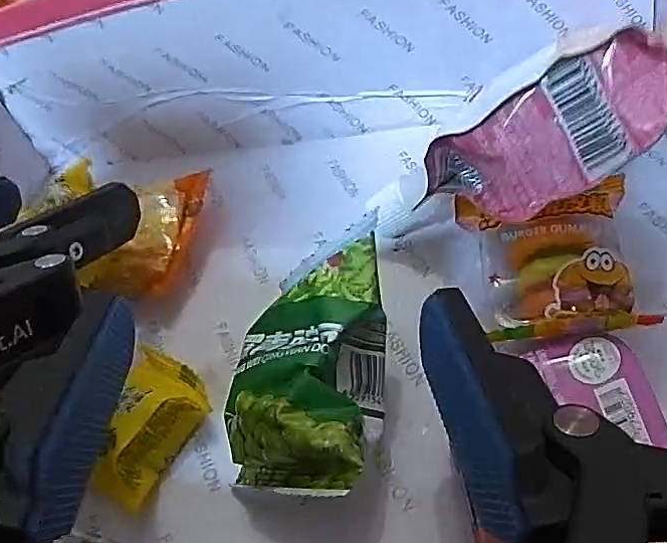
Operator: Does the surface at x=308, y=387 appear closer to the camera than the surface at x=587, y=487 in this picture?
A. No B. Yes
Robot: A.
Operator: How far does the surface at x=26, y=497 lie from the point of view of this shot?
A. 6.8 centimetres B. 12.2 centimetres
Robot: A.
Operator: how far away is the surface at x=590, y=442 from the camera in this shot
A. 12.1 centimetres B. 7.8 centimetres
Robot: B.
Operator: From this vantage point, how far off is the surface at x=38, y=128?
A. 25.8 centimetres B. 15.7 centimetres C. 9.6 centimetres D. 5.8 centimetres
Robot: A.
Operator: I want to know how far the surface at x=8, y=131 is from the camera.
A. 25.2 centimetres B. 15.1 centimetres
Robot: A.
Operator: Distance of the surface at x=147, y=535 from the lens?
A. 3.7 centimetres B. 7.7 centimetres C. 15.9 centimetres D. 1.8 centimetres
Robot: C.
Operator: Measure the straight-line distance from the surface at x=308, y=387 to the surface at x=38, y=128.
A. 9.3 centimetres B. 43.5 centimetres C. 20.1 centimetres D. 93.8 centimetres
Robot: C.
